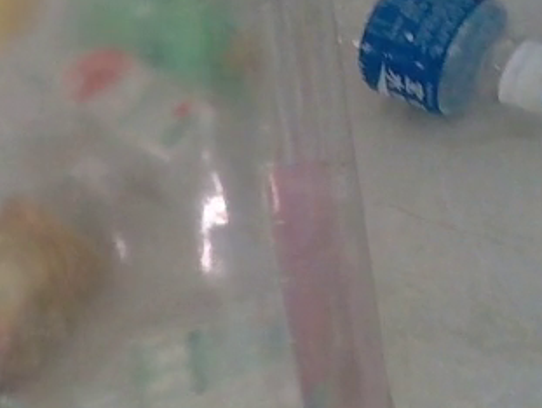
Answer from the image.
### Give me the range from the camera to pixel (448,168).
0.365 m

### what depth is pixel (443,63) at
0.334 m

### Report the depth value at pixel (466,299).
0.327 m

### Check: pixel (473,299) nearer than 0.2 m to camera? Yes or no?
No

### Distance of pixel (499,246) from the lens?
0.336 m

